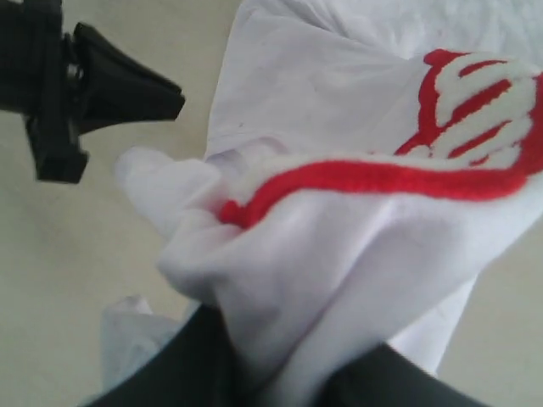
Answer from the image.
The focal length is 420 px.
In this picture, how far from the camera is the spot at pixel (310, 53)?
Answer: roughly 0.355 m
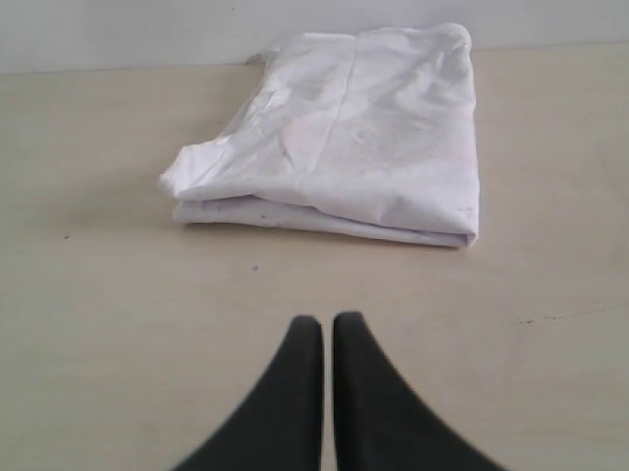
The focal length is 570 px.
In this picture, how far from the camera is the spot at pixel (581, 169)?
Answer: roughly 0.437 m
